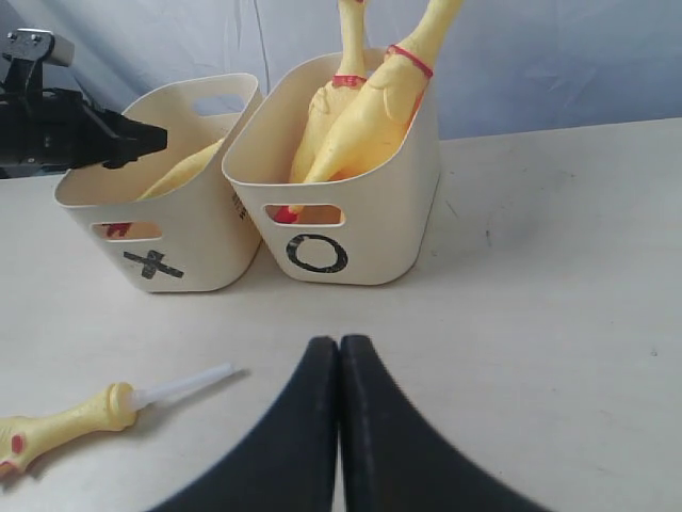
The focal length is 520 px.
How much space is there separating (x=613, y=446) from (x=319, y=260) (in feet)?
0.93

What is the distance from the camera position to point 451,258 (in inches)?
20.97

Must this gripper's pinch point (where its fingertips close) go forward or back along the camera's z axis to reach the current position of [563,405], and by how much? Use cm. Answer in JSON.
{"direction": "forward", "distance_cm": 27.3}

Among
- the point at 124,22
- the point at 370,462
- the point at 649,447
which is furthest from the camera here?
the point at 124,22

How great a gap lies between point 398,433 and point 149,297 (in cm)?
58.6

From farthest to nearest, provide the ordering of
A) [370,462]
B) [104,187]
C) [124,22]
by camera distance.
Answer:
[124,22] > [104,187] > [370,462]

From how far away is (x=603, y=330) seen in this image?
0.43 meters

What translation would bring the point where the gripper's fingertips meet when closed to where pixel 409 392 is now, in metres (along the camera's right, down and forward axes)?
(0.058, 0.099, 0.315)

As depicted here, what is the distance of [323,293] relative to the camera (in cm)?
54.2

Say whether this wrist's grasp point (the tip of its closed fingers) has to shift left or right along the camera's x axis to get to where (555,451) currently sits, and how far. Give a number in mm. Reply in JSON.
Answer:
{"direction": "right", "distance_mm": 151}

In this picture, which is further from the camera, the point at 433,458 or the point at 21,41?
the point at 21,41

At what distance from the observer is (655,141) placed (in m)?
0.58

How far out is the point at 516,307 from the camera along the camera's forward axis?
1.534ft

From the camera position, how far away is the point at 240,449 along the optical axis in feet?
0.24

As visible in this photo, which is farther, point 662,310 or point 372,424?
point 662,310

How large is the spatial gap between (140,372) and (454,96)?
1.825 feet

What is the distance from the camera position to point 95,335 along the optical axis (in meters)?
0.59

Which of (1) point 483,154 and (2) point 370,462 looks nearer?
(2) point 370,462

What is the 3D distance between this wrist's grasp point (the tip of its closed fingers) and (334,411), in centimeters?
3.0

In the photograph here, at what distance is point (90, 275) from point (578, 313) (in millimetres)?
570

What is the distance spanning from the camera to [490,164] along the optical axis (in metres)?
0.63

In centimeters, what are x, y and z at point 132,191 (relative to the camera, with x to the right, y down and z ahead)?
(-25.3, -5.1, 64.3)

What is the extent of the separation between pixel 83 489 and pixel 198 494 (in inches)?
18.65

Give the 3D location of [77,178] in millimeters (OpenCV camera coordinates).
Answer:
(-287, -60, 577)

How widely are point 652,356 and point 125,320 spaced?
0.52 metres

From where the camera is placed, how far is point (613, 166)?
1.863 feet

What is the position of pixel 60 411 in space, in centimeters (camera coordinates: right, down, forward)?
(-27.5, 17.5, 52.1)
